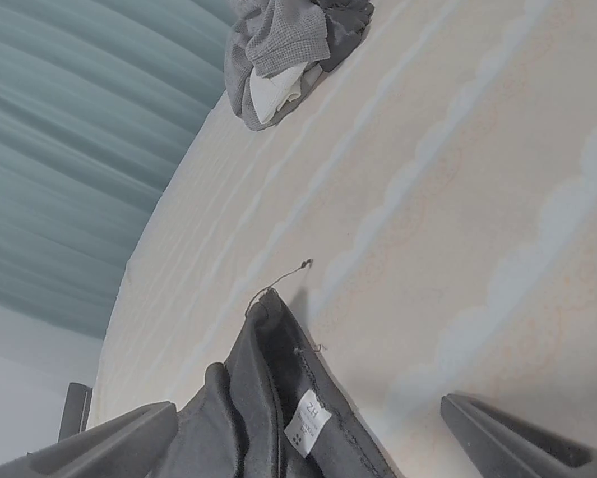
The camera sees the spot at pixel [133, 188] at a depth of 1596 mm.
Of the spot at pixel [166, 383] and the spot at pixel [366, 76], the lower depth value goes to the spot at pixel [366, 76].
Of the spot at pixel [204, 44] and the spot at pixel [334, 286], the camera is farther from the spot at pixel [204, 44].
In the depth comparison of the spot at pixel [141, 132] and the spot at pixel [330, 193], the closer one is the spot at pixel [330, 193].
